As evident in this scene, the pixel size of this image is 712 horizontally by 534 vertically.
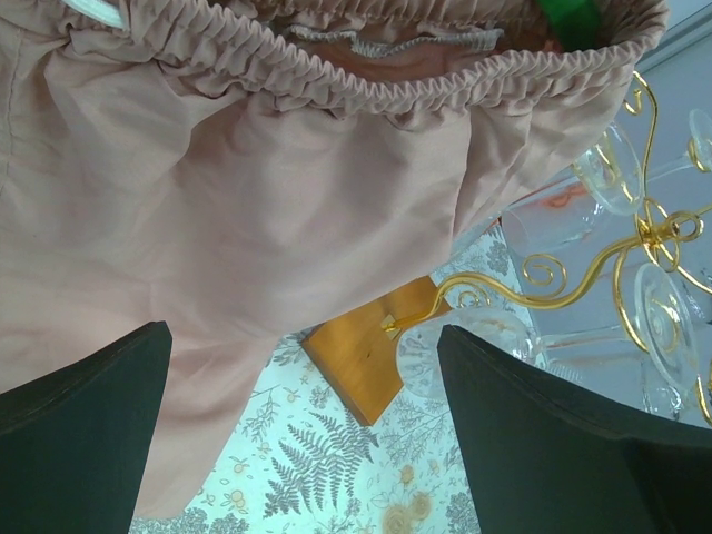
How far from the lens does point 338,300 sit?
294mm

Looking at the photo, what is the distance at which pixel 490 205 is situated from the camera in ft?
0.782

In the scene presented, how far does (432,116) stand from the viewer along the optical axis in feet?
0.539

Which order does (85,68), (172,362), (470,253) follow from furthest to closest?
1. (470,253)
2. (172,362)
3. (85,68)

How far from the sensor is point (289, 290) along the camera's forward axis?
0.256 m

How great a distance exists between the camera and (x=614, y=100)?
0.181 m

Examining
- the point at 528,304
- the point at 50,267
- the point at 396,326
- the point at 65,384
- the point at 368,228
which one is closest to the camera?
the point at 65,384

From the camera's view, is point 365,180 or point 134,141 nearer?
point 134,141

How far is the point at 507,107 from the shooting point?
0.551 feet

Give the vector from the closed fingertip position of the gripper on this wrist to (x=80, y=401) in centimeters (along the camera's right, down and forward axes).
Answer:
(-3.7, 0.6, -6.1)

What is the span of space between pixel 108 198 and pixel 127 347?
0.287 ft

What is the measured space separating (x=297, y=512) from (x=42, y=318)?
0.304 metres

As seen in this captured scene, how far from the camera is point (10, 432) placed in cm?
6.6

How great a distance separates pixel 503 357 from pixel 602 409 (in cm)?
3.0

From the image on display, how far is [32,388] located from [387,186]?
0.139 meters

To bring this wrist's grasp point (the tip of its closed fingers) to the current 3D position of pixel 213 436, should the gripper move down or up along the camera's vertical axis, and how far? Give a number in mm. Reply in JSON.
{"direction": "down", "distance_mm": 126}

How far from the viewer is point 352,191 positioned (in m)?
0.196

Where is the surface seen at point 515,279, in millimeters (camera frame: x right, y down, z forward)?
(259, 21, 808)

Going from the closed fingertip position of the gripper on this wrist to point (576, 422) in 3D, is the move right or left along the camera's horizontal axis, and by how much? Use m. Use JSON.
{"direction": "right", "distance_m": 0.051}

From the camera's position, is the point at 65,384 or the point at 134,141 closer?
the point at 65,384

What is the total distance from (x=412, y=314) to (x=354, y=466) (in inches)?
7.64

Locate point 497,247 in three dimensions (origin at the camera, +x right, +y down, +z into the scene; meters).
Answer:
(0.229, -0.032, 0.805)

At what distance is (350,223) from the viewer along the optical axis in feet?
0.684

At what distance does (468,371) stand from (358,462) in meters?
0.438

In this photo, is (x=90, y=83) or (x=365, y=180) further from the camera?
(x=365, y=180)

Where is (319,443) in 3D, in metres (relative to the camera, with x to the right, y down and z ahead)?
(-0.039, 0.186, 0.500)

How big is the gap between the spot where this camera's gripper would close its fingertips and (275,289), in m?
0.109
